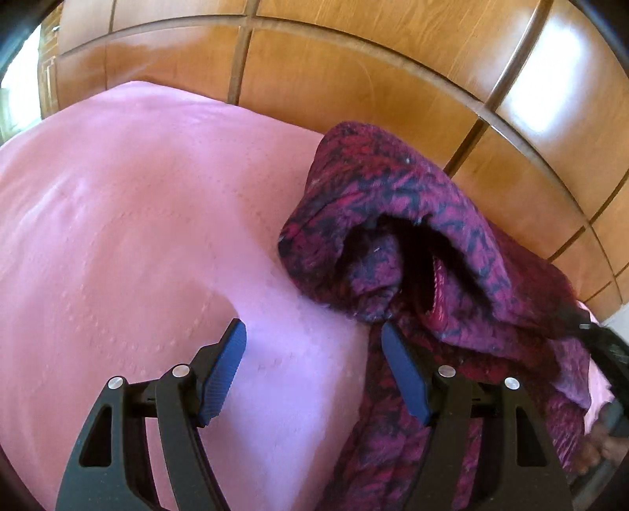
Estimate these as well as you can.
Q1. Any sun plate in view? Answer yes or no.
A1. No

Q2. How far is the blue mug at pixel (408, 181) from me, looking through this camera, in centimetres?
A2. Not in the image

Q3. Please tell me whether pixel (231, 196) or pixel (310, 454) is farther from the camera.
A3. pixel (231, 196)

